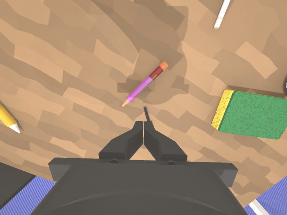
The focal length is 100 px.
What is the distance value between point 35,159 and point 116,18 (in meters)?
0.330

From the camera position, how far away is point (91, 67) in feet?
0.572

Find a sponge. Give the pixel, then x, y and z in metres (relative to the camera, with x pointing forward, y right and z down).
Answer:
[251,114], at (0.170, 0.177, 0.012)

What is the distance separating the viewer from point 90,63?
17.2 cm

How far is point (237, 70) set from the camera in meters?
0.174

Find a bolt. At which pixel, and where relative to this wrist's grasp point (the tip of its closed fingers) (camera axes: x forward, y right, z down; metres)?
(147, 114), offset (0.068, 0.006, -0.012)

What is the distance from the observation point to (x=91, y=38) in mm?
161

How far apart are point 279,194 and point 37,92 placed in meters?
2.852

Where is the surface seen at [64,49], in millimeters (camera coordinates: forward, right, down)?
(166, -126, -93)

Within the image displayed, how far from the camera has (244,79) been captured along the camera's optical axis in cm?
17.9

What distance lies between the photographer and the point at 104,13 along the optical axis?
0.152 metres

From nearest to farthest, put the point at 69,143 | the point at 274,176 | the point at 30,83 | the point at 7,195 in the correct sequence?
1. the point at 30,83
2. the point at 69,143
3. the point at 274,176
4. the point at 7,195

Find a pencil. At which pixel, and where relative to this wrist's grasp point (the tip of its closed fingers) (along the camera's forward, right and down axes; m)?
(145, 83), offset (0.048, 0.003, -0.065)

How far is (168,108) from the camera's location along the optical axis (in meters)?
0.195

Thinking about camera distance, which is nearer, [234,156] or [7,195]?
[234,156]

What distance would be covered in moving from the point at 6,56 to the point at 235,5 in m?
0.362

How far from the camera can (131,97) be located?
17.8cm

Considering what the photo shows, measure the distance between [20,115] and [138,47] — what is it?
10.20 inches

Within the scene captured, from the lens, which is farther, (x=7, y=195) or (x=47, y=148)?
(x=7, y=195)

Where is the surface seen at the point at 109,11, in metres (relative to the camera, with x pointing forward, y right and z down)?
(0.151, -0.050, -0.140)
